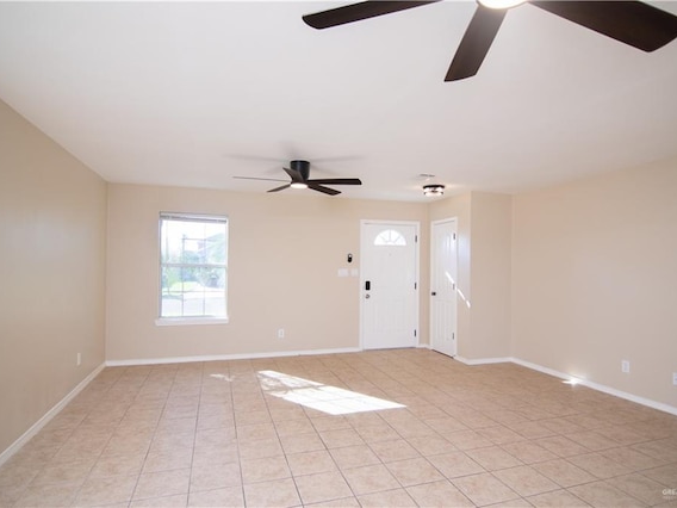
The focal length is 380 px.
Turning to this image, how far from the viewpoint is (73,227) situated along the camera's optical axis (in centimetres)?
396

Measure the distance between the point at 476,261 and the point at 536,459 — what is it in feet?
10.1

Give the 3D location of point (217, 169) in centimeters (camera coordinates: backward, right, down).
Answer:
(-440, -137, -95)

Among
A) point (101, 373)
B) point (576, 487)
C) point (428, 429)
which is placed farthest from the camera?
point (101, 373)

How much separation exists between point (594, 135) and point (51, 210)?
460 cm

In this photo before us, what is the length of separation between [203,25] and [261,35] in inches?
10.2

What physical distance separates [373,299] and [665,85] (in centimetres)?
462

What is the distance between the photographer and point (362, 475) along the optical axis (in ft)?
8.33

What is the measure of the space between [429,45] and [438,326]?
4.95 metres

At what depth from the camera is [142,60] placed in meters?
2.07

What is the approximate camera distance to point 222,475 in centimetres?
254

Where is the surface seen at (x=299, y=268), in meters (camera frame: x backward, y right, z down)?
(-5.88, -0.58, 0.23)

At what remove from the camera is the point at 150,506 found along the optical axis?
7.28 feet

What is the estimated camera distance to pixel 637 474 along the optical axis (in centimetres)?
252

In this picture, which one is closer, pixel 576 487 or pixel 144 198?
pixel 576 487

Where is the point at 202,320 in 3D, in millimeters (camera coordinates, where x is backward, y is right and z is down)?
(-5487, -1921, 933)

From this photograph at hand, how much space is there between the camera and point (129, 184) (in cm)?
525

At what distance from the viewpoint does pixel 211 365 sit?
5235 mm

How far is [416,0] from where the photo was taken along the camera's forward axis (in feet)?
4.07

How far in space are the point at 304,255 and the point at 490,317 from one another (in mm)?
2879

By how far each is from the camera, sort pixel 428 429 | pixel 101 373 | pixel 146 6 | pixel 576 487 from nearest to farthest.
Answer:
1. pixel 146 6
2. pixel 576 487
3. pixel 428 429
4. pixel 101 373

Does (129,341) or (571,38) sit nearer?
(571,38)

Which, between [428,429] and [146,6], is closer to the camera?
[146,6]
